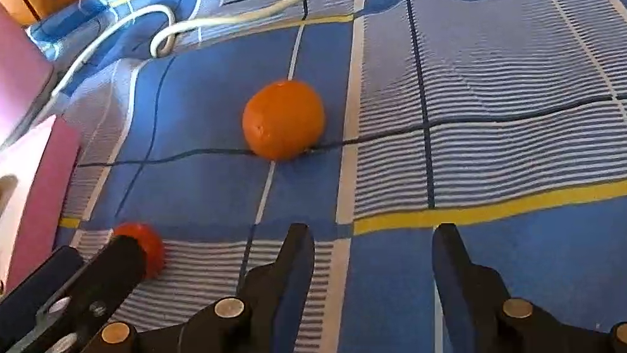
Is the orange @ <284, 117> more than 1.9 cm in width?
yes

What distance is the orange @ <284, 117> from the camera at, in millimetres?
That's 169 mm.

